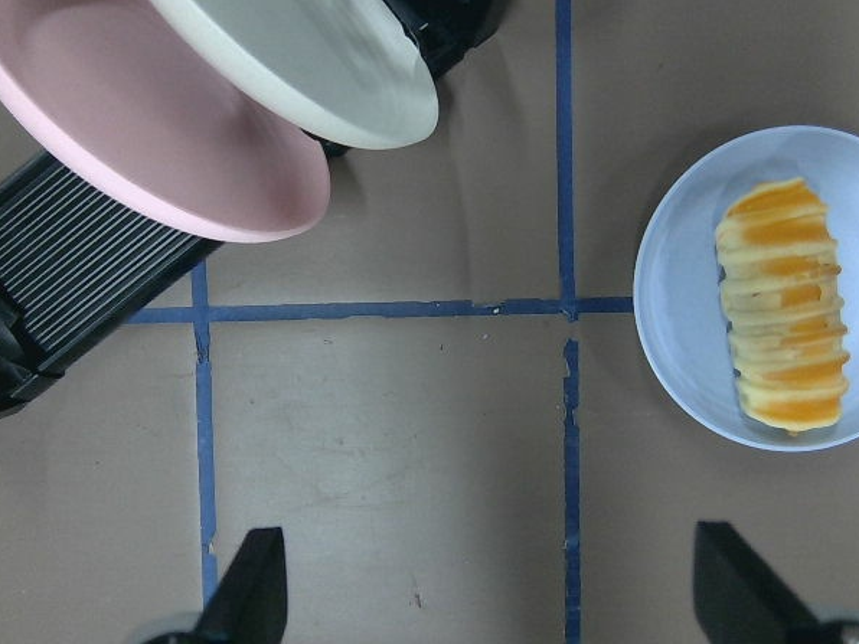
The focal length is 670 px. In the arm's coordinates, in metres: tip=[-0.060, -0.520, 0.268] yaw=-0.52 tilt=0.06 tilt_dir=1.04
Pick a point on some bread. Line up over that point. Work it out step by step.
Bread: at (784, 307)
Going straight down, the gripper lands at: (451, 369)
Gap right in the image ≈ 0.193 m
Gap up in the image ≈ 0.043 m
Image right, in the arm's axes = (cos(yaw), sin(yaw)) = (cos(-0.52), sin(-0.52)) = (0.868, -0.497)
Image up, in the arm's axes = (-sin(yaw), cos(yaw)) = (0.497, 0.868)
Move = gap right · image right + gap up · image up = 0.193 · (0.868, -0.497) + 0.043 · (0.497, 0.868) = (0.189, -0.059) m
New position = tip + move = (-0.060, -0.520) + (0.189, -0.059) = (0.129, -0.579) m
Distance to move = √(0.189² + (-0.059)²) = 0.198 m
Lined up already (within 0.02 m)? 0.198 ≥ 0.02, so no
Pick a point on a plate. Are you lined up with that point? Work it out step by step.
Plate: at (675, 285)
Going straight down, the gripper lands at: (451, 369)
Gap right in the image ≈ 0.144 m
Gap up in the image ≈ 0.055 m
Image right, in the arm's axes = (cos(yaw), sin(yaw)) = (cos(-0.52), sin(-0.52)) = (0.868, -0.497)
Image up, in the arm's axes = (-sin(yaw), cos(yaw)) = (0.497, 0.868)
Move = gap right · image right + gap up · image up = 0.144 · (0.868, -0.497) + 0.055 · (0.497, 0.868) = (0.152, -0.024) m
New position = tip + move = (-0.060, -0.520) + (0.152, -0.024) = (0.092, -0.544) m
Distance to move = √(0.152² + (-0.024)²) = 0.154 m
Lined up (within 0.02 m)? 0.154 ≥ 0.02, so no
